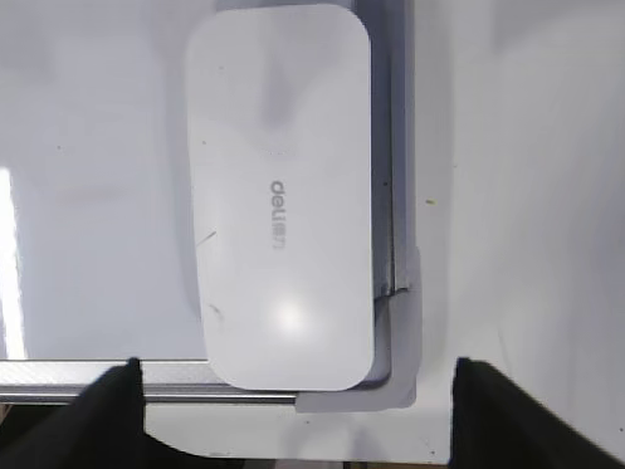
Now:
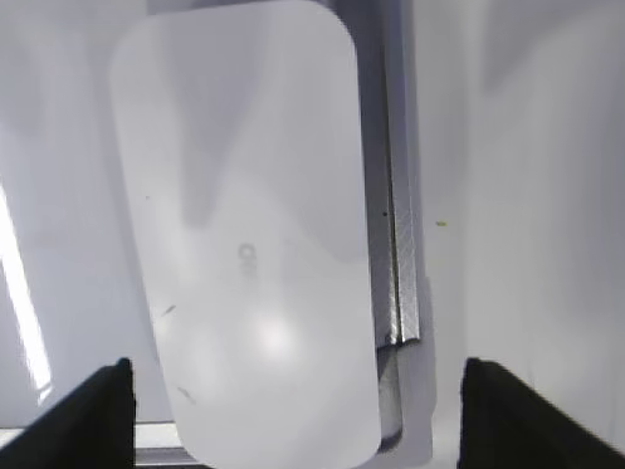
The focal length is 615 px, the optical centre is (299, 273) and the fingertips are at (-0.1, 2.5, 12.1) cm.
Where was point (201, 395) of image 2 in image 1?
[230, 315]
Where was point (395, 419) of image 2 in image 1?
[385, 364]
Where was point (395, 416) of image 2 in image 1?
[385, 362]
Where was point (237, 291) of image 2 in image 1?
[268, 233]
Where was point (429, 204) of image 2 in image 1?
[421, 182]
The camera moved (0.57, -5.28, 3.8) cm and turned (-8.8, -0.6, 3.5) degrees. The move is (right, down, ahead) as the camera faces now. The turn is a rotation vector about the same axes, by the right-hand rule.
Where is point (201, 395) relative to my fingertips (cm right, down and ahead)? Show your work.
Same point in image 1: (230, 315)
Lens distortion: small
Corrected for the turn = (230, 315) rotated by (8.8, 0.6, -3.5) degrees = (236, 224)
Shift in y = 224 - 395 = -171 px
Pixels from centre = 224 - 273 = -49 px
Depth = (focal length × move down - pixels from centre × move ahead) / shift = (615 × (-5.28) - (-49) × 3.8) / (-171) = (-3247.2 - (-186.2)) / (-171) = -3061 / (-171) = 17.9 cm
Right of the camera = (x - centre x) × depth / focal length = (201 - 299) × 17.9 / 615 = -2.9 cm
Down from the camera = (y - centre y) × depth / focal length = (395 - 273) × 17.9 / 615 = 3.6 cm
Offset = (right, down, depth) - fingertips = (-2.9, 3.6, 17.9) - (-0.1, 2.5, 12.1) = (-2.8, 1.1, 5.8) cm
If I closed now, would that point be between the fingertips? no
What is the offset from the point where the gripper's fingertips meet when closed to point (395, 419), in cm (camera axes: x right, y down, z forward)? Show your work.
Same point in image 1: (385, 364)
Lens distortion: small
Corrected for the turn = (385, 364) rotated by (8.8, 0.6, -3.5) degrees = (393, 263)
Shift in y = 263 - 419 = -156 px
Pixels from centre = 263 - 273 = -10 px
Depth = (focal length × move down - pixels from centre × move ahead) / shift = (615 × (-5.28) - (-10) × 3.8) / (-156) = (-3247.2 - (-38)) / (-156) = -3209.2 / (-156) = 20.6 cm
Right of the camera = (x - centre x) × depth / focal length = (395 - 299) × 20.6 / 615 = 3.2 cm
Down from the camera = (y - centre y) × depth / focal length = (419 - 273) × 20.6 / 615 = 4.9 cm
Offset = (right, down, depth) - fingertips = (3.2, 4.9, 20.6) - (-0.1, 2.5, 12.1) = (3.3, 2.4, 8.5) cm
If I closed now, would that point be between the fingertips? no
